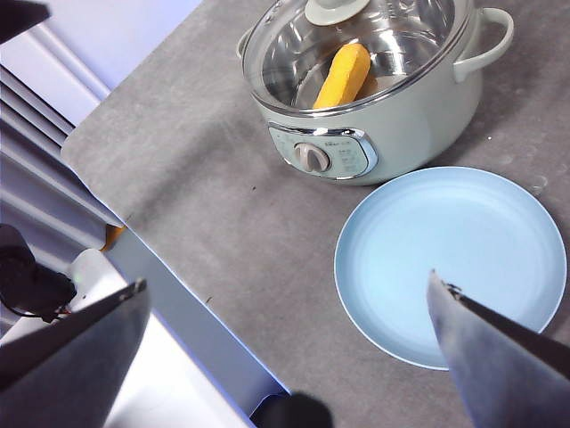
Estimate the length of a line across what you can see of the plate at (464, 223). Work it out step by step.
Actual size ≈ 20.0 cm
Edges: (342, 304), (553, 221)
Size in the image = √((553 − 342)² + (304 − 221)²) = 227 px
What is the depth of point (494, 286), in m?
0.36
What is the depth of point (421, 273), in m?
0.39
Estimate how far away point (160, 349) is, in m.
0.47
